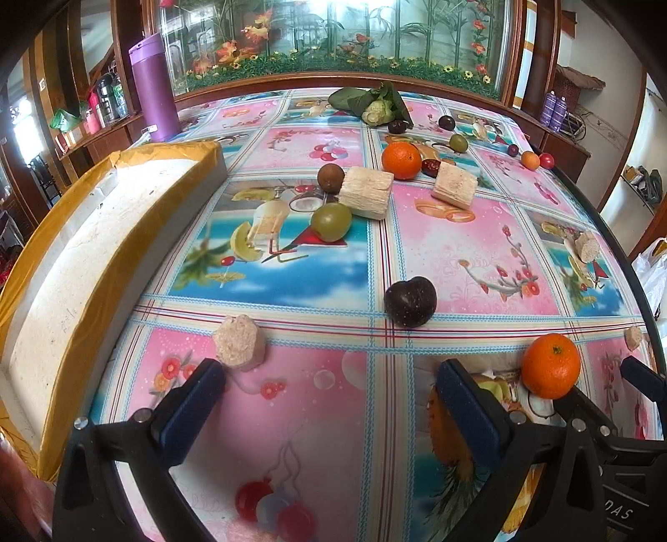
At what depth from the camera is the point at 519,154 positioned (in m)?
0.30

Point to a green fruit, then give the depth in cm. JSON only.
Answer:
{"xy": [331, 221], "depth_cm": 14.9}

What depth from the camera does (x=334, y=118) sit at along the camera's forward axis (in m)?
0.33

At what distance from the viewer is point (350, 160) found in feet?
0.76

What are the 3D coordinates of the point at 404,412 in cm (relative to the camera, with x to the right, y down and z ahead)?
(3.3, 5.6, 10.1)

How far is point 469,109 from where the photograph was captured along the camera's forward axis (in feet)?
1.17

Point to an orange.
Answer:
(550,365)

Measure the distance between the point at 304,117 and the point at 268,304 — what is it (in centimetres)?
33.6

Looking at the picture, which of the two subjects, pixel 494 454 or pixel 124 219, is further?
pixel 124 219

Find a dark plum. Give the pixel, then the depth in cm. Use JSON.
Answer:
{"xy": [410, 301], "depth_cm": 11.4}

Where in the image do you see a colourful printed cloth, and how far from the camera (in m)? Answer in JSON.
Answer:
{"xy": [291, 271], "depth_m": 0.149}

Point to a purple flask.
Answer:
(154, 87)

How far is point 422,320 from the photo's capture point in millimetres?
117

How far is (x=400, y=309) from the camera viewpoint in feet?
0.38

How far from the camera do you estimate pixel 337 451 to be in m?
0.09

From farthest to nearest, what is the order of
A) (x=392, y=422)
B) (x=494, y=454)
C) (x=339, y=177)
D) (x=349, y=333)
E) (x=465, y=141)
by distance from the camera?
(x=465, y=141) → (x=339, y=177) → (x=349, y=333) → (x=392, y=422) → (x=494, y=454)

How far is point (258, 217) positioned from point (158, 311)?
0.10 meters

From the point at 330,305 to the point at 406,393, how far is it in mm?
60

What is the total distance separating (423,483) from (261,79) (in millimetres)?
1344

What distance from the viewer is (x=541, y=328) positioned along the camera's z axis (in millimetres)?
122

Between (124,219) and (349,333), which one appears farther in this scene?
(124,219)

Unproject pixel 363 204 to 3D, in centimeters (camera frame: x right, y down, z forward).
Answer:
(2.1, -5.2, 15.3)
